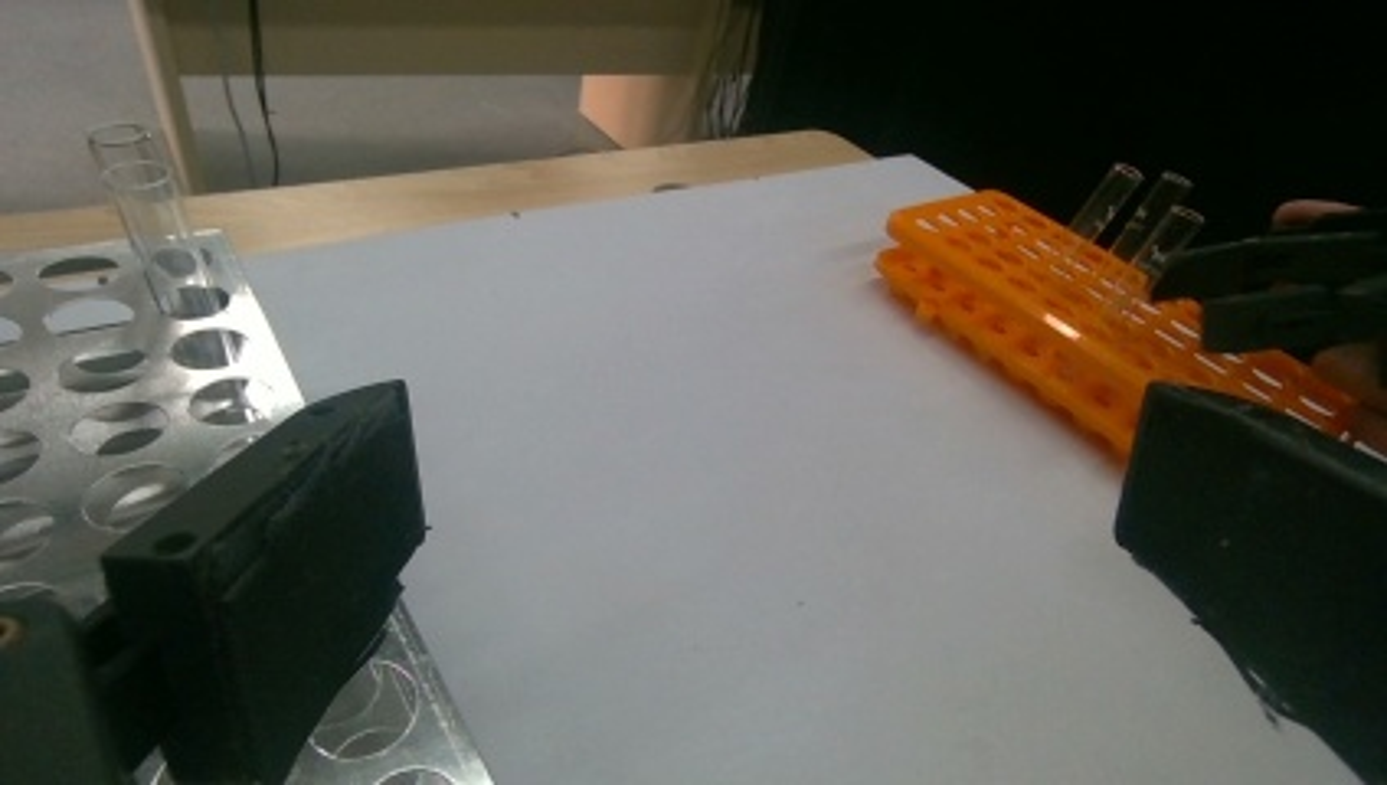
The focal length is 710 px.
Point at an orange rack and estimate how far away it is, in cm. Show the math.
Location: (999, 276)
Opposite edges: (1068, 414), (1144, 281)
Size in pixels = sqrt((1144 - 1068)**2 + (414 - 281)**2) = 153 px
Real size ~ 7.8 cm
Depth = focal length * real size / size in pixels = 710 * 7.8 / 153 = 36.2 cm
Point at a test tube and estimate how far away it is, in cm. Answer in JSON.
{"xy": [1172, 188], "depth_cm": 35.4}
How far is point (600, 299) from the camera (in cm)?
37.8
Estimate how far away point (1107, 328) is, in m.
0.365
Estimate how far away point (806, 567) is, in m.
0.272
